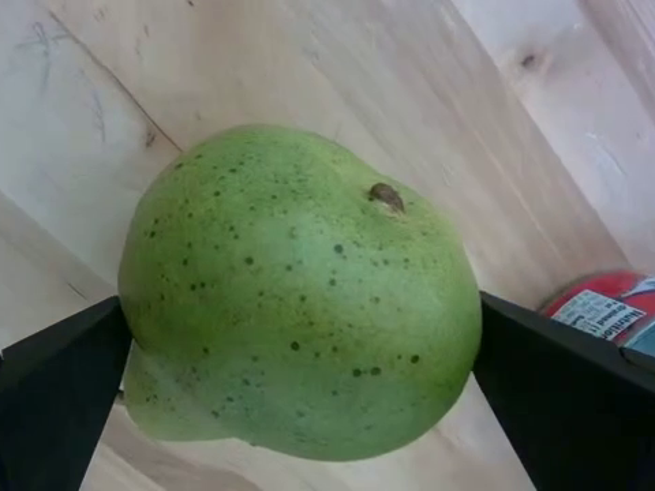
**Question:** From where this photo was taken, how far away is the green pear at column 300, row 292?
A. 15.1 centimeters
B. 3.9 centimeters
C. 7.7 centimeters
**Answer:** C

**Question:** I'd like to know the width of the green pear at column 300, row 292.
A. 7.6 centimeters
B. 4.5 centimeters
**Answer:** A

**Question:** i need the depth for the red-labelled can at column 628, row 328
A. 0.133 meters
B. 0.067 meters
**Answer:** A

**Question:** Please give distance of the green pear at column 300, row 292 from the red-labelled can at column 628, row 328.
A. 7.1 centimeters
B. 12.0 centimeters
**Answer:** B

